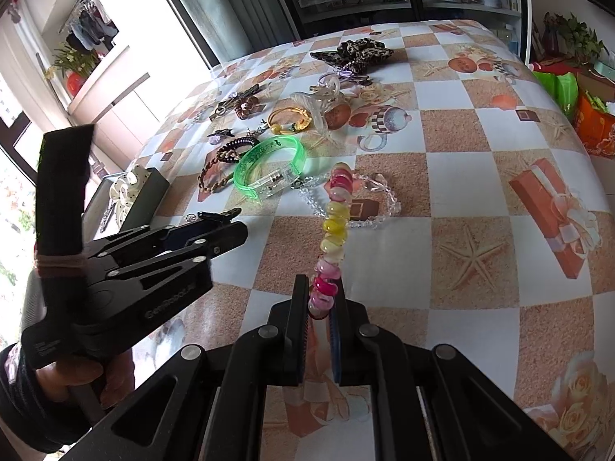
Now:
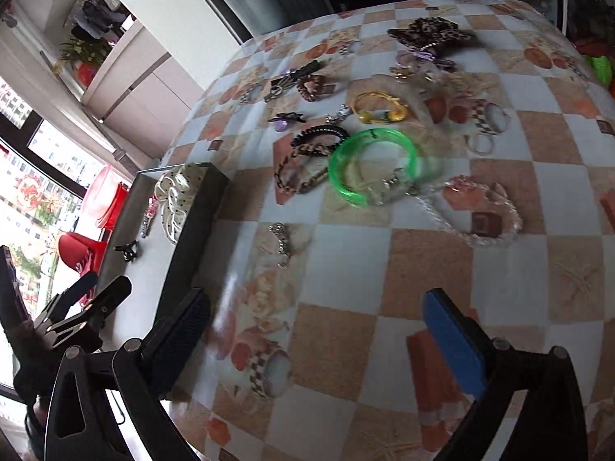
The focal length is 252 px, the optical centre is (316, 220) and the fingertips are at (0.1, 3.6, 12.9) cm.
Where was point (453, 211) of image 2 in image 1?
[330, 200]
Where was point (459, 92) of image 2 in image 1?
[367, 101]
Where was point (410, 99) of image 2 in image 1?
[313, 110]
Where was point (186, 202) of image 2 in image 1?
[133, 195]
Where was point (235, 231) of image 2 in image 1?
[166, 224]
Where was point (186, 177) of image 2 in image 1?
[135, 174]
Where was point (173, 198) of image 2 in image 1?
[124, 192]
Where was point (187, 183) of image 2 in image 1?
[136, 179]
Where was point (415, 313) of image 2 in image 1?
[282, 287]
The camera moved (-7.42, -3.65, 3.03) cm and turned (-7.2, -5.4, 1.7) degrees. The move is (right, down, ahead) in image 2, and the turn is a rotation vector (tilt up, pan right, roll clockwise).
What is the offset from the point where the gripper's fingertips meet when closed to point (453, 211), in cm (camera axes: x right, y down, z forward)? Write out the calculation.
In image 1: (330, 200)
Lens distortion: too large to triangulate
Depth ~ 17.1 cm
Right of the camera ~ 10.5 cm
Down from the camera ~ -0.6 cm
From the fingertips = (right, down, depth) - fingertips = (10.5, -0.6, 17.1) - (0.1, 3.6, 12.9) = (10.4, -4.2, 4.2) cm
If I closed now, would that point be between the fingertips? no
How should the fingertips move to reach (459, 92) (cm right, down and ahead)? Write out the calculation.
In image 1: (367, 101)
Lens distortion: too large to triangulate
Depth ~ 21.1 cm
Right of the camera ~ 15.3 cm
Down from the camera ~ -13.6 cm
From the fingertips = (right, down, depth) - fingertips = (15.3, -13.6, 21.1) - (0.1, 3.6, 12.9) = (15.2, -17.2, 8.2) cm
If I closed now, would that point be between the fingertips? no
